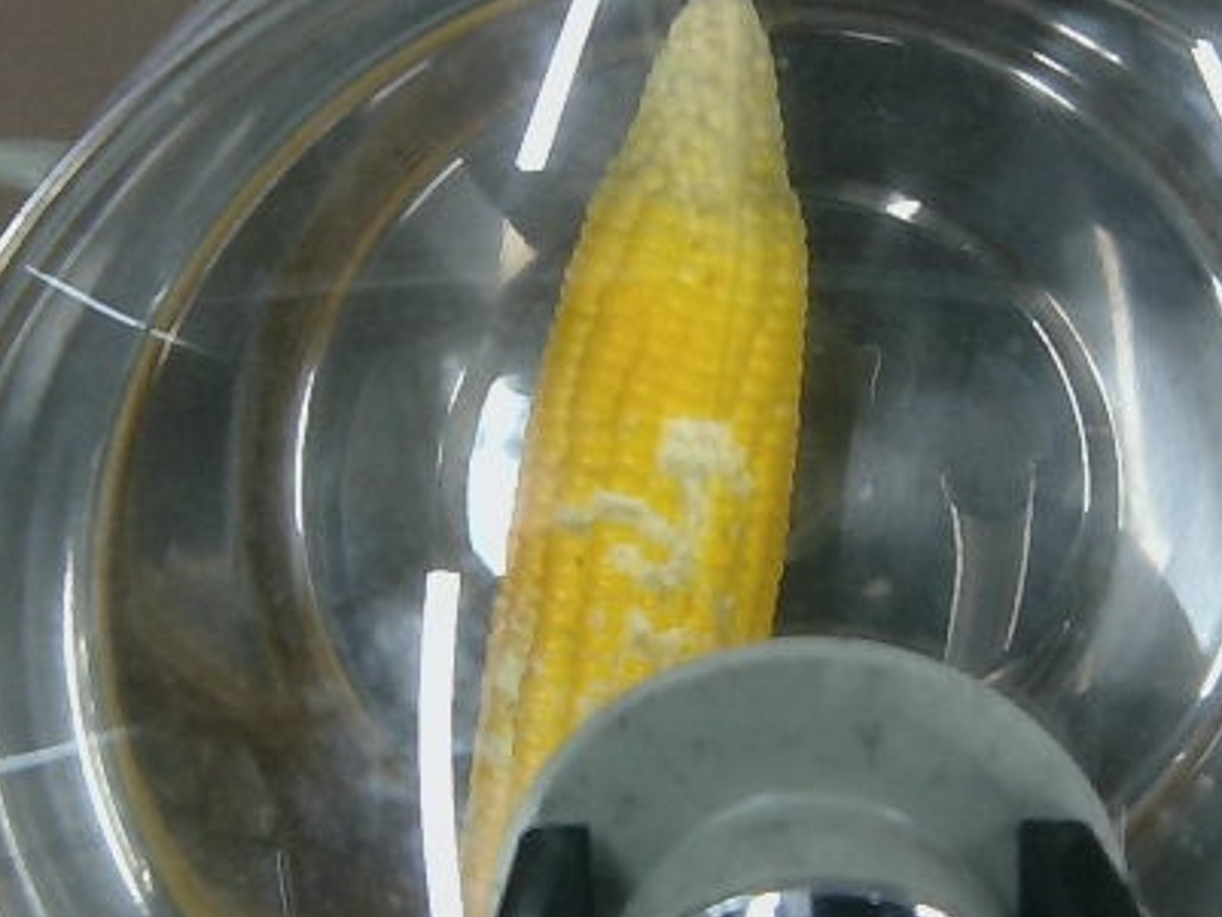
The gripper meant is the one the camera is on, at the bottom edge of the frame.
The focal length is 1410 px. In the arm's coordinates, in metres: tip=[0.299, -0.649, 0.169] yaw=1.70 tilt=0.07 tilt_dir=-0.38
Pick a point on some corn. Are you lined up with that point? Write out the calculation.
Corn: at (647, 534)
Where the gripper would land: (786, 644)
Offset right in the image ≈ -0.023 m
Offset up in the image ≈ 0.025 m
Image right, in the arm's axes = (cos(yaw), sin(yaw)) = (cos(1.70), sin(1.70)) = (-0.129, 0.992)
Image up, in the arm's axes = (-sin(yaw), cos(yaw)) = (-0.992, -0.129)
Move = offset right · image right + offset up · image up = -0.023 · (-0.129, 0.992) + 0.025 · (-0.992, -0.129) = (-0.022, -0.026) m
New position = tip + move = (0.299, -0.649) + (-0.022, -0.026) = (0.277, -0.675) m
Distance to move = √((-0.022)² + (-0.026)²) = 0.034 m
Lined up (within 0.02 m)? 0.034 ≥ 0.02, so no
